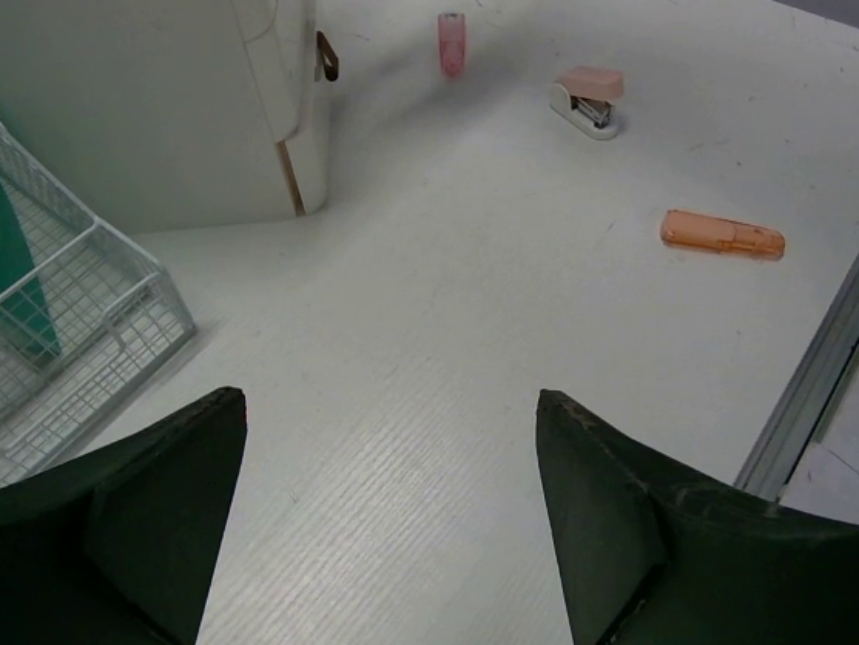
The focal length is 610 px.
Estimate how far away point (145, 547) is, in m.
0.095
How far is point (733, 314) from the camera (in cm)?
41.6
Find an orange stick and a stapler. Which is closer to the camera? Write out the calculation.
Orange stick: pixel (722, 235), depth ≈ 43.4 cm
Stapler: pixel (591, 97), depth ≈ 48.7 cm
Depths: 43.4 < 48.7
Answer: orange stick
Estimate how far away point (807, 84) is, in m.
0.528
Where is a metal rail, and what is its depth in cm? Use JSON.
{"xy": [838, 344], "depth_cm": 40.0}
